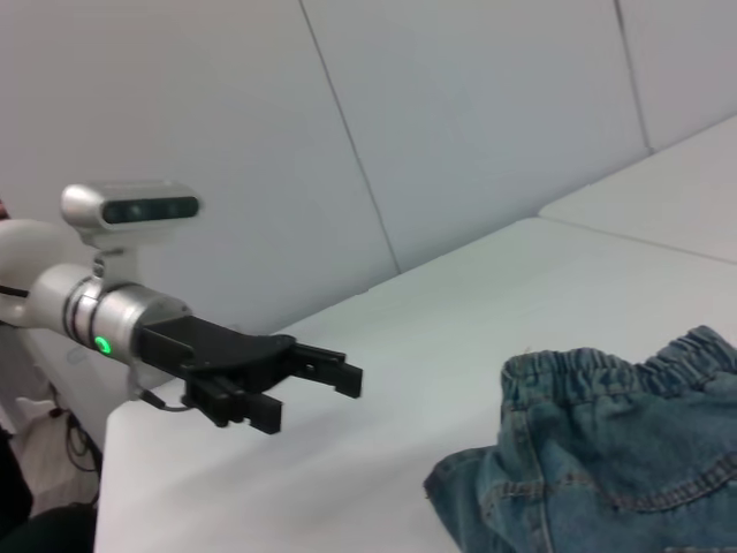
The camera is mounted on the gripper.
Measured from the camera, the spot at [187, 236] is 33.2 inches away.
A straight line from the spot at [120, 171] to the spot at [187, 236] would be 4.1 inches long.
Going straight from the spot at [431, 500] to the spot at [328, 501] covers 4.0 inches.
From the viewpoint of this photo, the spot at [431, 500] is 17.4 inches away.
